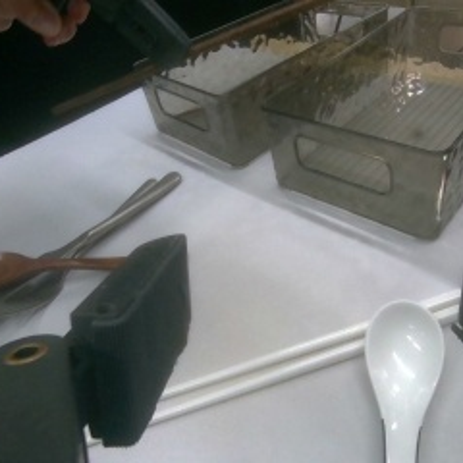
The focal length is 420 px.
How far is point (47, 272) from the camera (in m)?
0.331
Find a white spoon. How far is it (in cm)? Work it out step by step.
Location: (406, 334)
Edges: (373, 381), (436, 381)
Span in the image = 436 − 373 = 63 px
Real span ≈ 3.3 cm
Depth = focal length × real span ÷ span in the image = 420 × 3.3 ÷ 63 = 22.0 cm
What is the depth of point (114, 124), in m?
0.520
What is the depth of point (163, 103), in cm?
43.8
